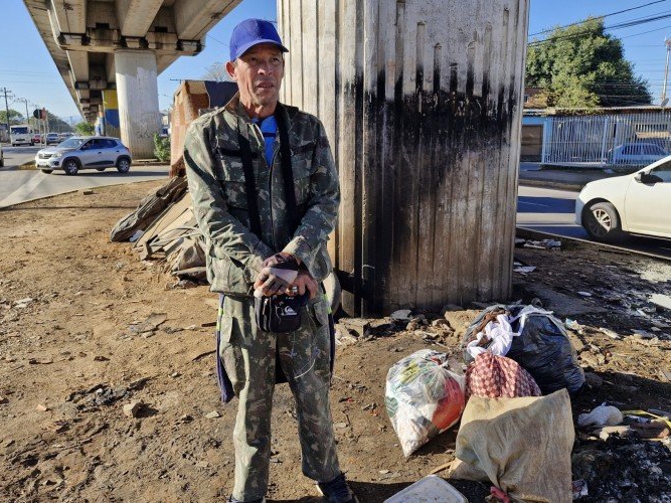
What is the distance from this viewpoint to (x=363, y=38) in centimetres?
430

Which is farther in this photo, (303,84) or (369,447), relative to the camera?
(303,84)

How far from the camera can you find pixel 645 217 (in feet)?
27.5

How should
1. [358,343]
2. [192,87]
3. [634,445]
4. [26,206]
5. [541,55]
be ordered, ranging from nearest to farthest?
[634,445], [358,343], [192,87], [26,206], [541,55]

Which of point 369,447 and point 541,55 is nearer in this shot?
point 369,447

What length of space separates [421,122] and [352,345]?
1.93 meters

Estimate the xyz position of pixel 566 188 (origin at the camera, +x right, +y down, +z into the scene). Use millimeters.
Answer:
(8071, -2193, 19084)

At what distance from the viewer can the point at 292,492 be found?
2630 millimetres

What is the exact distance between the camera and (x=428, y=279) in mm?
4787

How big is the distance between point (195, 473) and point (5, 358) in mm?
2383

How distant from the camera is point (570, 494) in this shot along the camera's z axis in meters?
2.41

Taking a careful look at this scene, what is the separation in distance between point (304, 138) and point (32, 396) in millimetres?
2666

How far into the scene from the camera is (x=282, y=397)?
351 centimetres

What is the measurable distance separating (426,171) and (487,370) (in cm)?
208

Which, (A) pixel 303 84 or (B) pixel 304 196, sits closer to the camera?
(B) pixel 304 196

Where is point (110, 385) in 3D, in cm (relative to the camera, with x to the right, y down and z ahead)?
(-155, 92, 371)

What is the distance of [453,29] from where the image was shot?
4.48m

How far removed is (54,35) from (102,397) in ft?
94.1

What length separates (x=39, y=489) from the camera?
262 centimetres

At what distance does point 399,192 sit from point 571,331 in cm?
181

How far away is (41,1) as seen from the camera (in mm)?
21706

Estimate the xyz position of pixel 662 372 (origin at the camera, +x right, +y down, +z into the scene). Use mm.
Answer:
(2270, 842, 3808)

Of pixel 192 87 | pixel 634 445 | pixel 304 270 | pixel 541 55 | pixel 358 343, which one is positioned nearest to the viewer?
pixel 304 270
